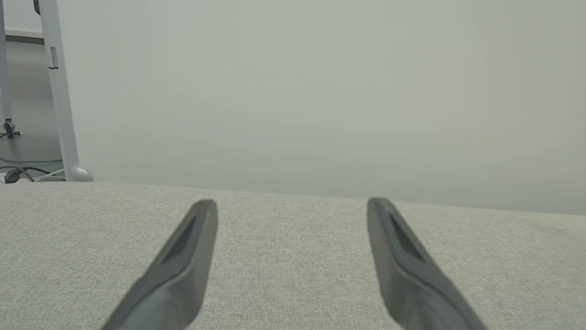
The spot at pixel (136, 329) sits 0.07 m from the camera.
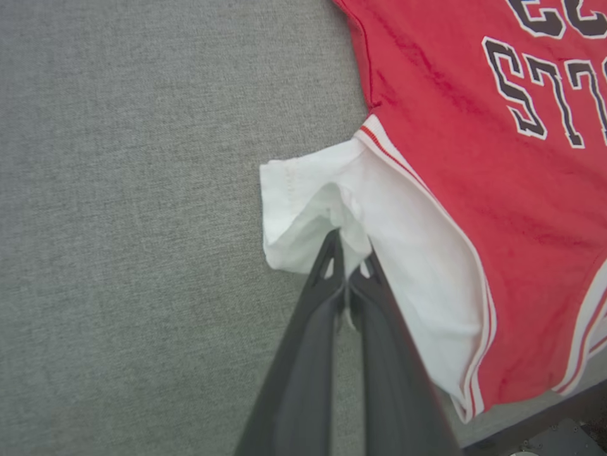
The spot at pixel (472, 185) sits 0.15 m from the camera.
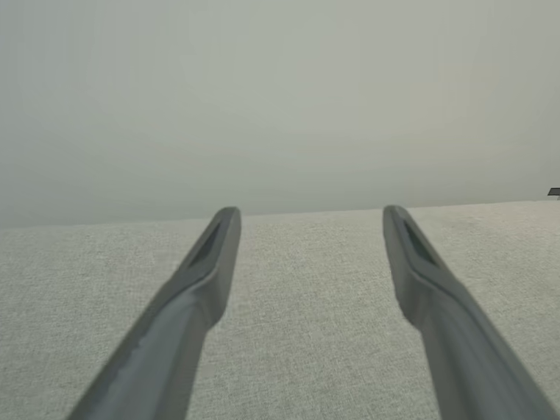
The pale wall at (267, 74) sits 0.49 m from the camera.
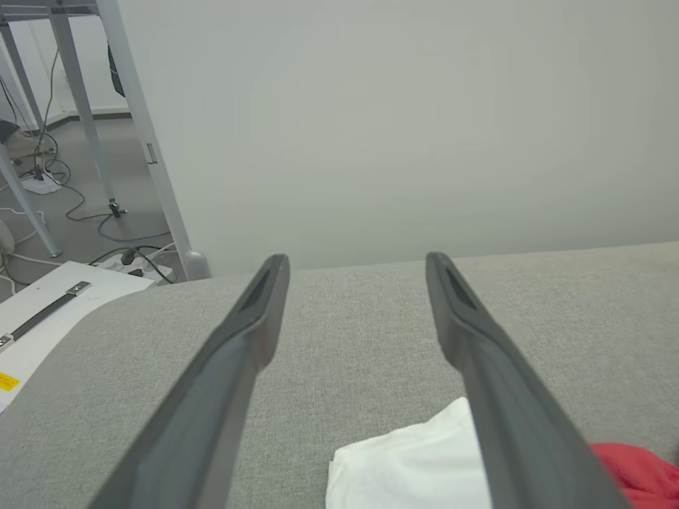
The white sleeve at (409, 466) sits 0.22 m from the camera.
